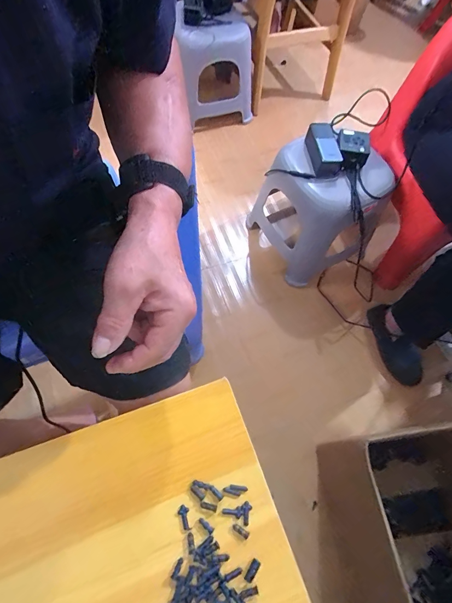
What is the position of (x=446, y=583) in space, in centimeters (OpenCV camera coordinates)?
(45.0, 57.4, 67.5)

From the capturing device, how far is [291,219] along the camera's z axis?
1156mm

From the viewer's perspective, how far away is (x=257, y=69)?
1331 mm

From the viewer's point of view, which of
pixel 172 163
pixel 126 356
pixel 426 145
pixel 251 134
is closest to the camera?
pixel 126 356

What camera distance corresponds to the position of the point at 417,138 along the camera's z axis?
906 mm

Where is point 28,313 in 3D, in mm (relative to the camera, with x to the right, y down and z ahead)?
(-300, 18, 503)

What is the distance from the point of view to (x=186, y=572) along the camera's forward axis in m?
0.299

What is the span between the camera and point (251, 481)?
33.6cm

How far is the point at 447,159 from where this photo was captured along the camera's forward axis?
82.4 cm

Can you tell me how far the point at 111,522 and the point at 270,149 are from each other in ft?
4.598

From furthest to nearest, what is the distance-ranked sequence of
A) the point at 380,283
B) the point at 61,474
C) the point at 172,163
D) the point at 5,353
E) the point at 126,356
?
the point at 380,283, the point at 5,353, the point at 61,474, the point at 172,163, the point at 126,356

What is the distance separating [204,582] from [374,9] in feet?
9.215

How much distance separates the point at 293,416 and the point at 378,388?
0.822 ft

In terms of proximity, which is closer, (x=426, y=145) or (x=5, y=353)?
(x=5, y=353)

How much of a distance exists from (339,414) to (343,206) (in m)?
0.545

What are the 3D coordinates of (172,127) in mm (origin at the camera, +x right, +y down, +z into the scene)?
(-50, -161, 308)

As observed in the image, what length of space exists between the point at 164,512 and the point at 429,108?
1.068m

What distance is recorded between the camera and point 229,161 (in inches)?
53.33

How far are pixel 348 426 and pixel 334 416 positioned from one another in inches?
1.67

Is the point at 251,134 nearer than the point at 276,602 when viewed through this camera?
No

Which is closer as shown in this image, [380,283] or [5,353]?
[5,353]

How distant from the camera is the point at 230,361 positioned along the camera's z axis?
95.5 centimetres

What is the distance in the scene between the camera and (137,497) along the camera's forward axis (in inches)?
12.99
